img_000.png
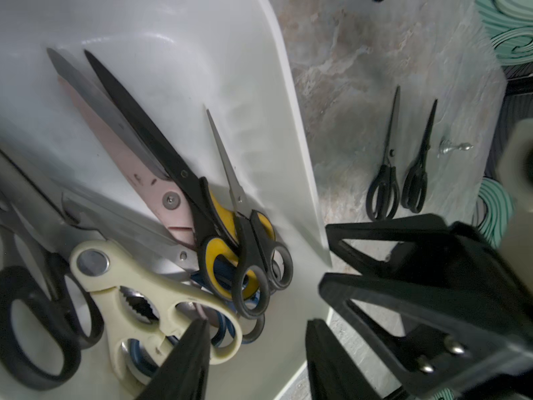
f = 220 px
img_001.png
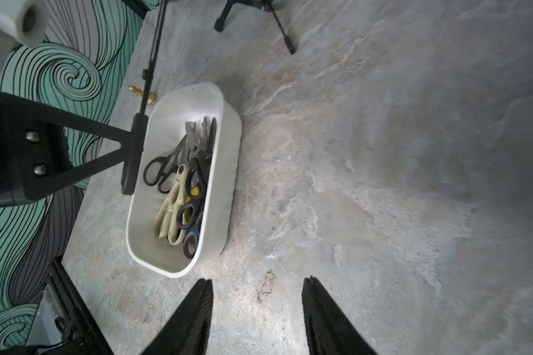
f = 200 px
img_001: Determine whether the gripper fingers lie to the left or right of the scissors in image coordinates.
right
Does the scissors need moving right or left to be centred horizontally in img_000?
left
